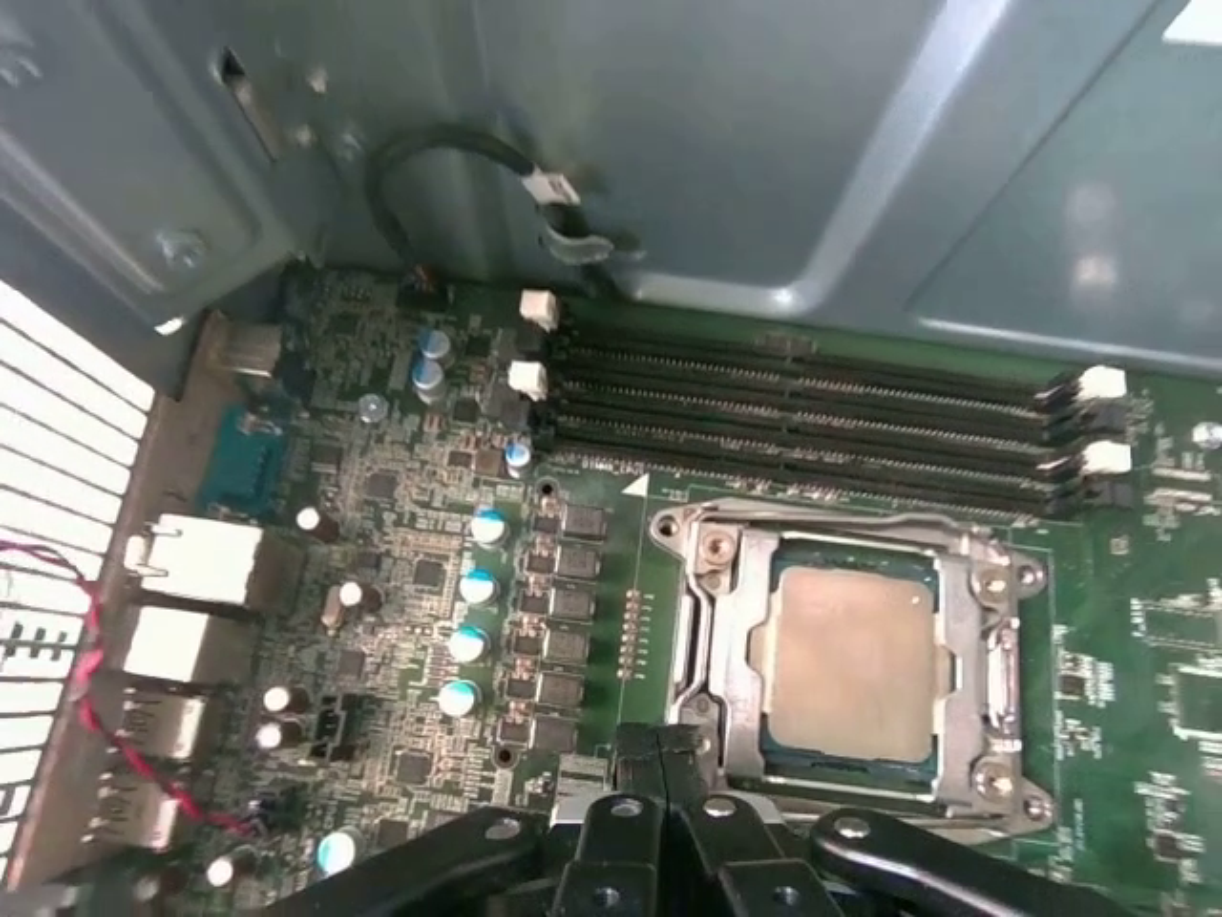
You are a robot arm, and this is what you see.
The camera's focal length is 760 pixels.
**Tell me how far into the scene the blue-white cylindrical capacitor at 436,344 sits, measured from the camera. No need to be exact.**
The depth is 20 cm.

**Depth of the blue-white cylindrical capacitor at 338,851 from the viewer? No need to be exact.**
Depth: 16 cm.

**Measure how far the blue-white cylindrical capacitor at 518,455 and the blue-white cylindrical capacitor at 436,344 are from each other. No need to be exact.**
Roughly 4 cm.

